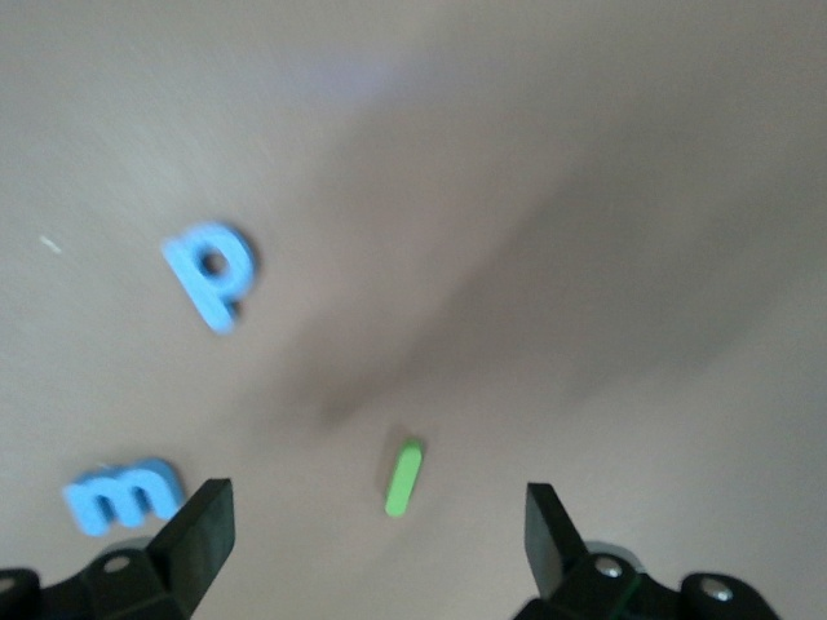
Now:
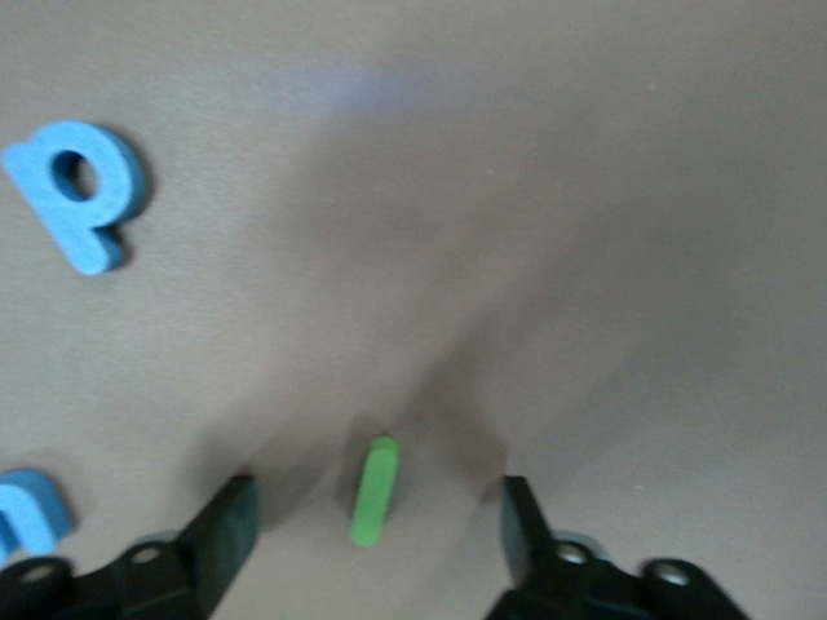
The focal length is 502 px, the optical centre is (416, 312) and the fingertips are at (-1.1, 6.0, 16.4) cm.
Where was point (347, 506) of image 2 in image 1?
[382, 487]
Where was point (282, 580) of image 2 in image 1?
[330, 539]
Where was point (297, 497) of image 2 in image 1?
[346, 481]
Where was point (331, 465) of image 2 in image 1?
[371, 459]
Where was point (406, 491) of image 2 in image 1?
[425, 477]
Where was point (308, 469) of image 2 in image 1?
[355, 462]
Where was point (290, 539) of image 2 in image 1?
[338, 510]
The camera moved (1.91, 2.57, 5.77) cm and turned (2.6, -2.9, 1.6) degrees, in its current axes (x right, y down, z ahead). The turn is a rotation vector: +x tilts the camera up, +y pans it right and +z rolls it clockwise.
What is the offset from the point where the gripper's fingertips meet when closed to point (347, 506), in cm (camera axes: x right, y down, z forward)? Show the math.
Match in image 1: (382, 487)
Lens distortion: small
With the camera's turn undone = (382, 487) rotated by (-2.6, 2.9, -1.6) degrees = (412, 513)
Shift in x = 412 - 347 = 65 px
Pixels from centre = 412 - 416 = -4 px
Depth = (focal length * move right - pixels from centre * move ahead) / shift = (502 * 1.91 - (-4) * 5.77) / 65 = (958.82 - (-23.08)) / 65 = 981.9 / 65 = 15.1 cm
Right of the camera = (x - centre x) * depth / focal length = (347 - 416) * 15.1 / 502 = -2.1 cm
Down from the camera = (y - centre y) * depth / focal length = (506 - 312) * 15.1 / 502 = 5.8 cm
Offset = (right, down, depth) - fingertips = (-2.1, 5.8, 15.1) - (-1.1, 6.0, 16.4) = (-1.0, -0.2, -1.3) cm
Between the fingers? yes
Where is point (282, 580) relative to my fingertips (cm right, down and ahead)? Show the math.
Match in image 1: (330, 539)
Lens distortion: small
With the camera's turn undone = (330, 539) rotated by (-2.6, 2.9, -1.6) degrees = (361, 567)
Shift in x = 361 - 282 = 79 px
Pixels from centre = 361 - 416 = -55 px
Depth = (focal length * move right - pixels from centre * move ahead) / shift = (502 * 1.91 - (-55) * 5.77) / 79 = (958.82 - (-317.35)) / 79 = 1276.17 / 79 = 16.2 cm
Right of the camera: about -4.4 cm
Down from the camera: about 8.8 cm
Offset = (right, down, depth) - fingertips = (-4.4, 8.8, 16.2) - (-1.1, 6.0, 16.4) = (-3.3, 2.8, -0.2) cm
Between the fingers? no
